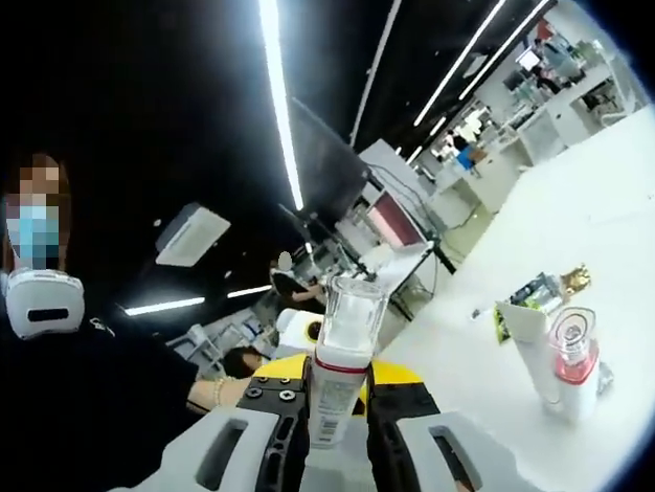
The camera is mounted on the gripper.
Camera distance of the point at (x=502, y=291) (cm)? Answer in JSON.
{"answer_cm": 38}
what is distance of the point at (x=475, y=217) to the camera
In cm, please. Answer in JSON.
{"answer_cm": 318}
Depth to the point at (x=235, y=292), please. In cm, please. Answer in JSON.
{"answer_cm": 543}
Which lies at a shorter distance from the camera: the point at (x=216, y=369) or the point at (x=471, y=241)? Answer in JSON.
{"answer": "point at (x=471, y=241)"}
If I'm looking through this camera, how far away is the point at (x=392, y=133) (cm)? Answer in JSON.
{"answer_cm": 503}
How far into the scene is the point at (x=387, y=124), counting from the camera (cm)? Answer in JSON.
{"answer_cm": 460}
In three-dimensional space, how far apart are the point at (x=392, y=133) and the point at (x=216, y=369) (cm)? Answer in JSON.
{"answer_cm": 757}
